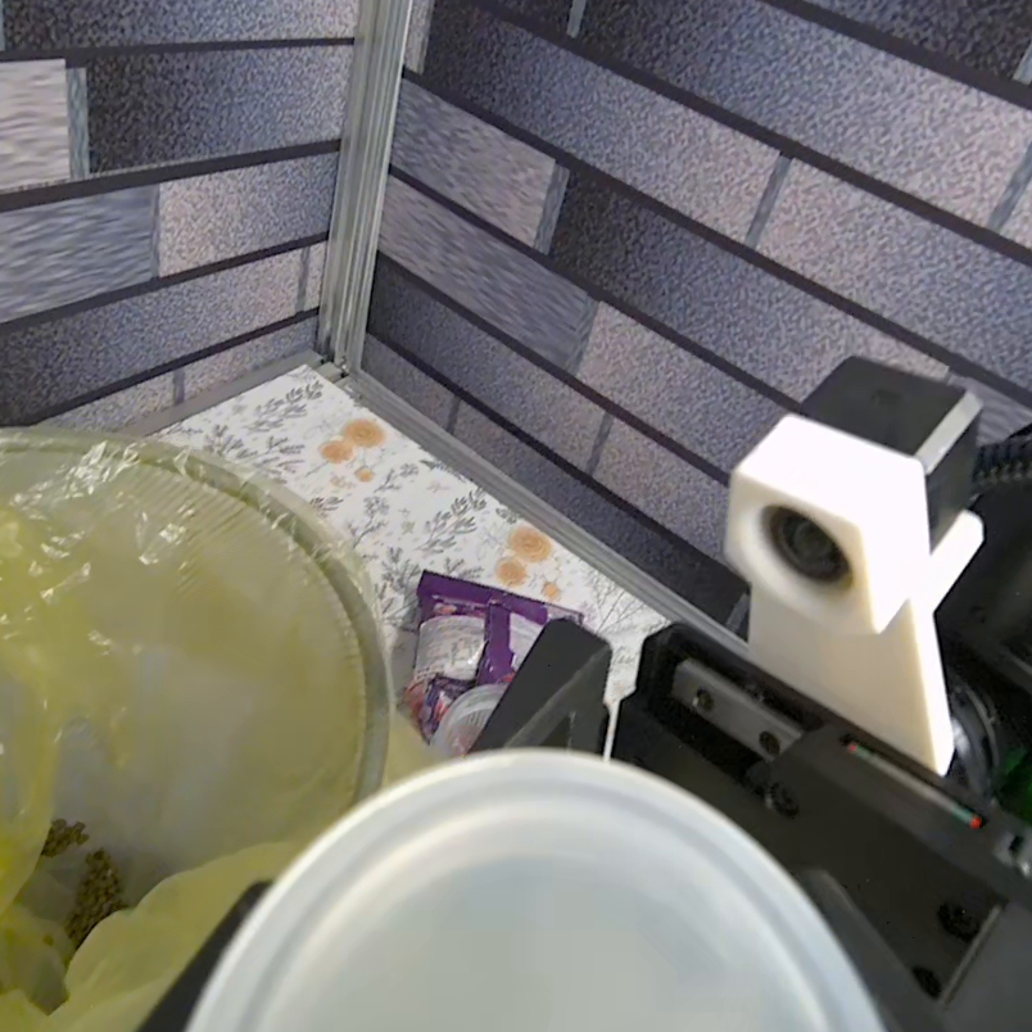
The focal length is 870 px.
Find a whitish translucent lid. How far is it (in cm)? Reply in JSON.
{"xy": [533, 991], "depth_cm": 7.7}
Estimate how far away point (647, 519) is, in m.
0.836
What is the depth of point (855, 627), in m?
0.165
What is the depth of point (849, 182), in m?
0.630
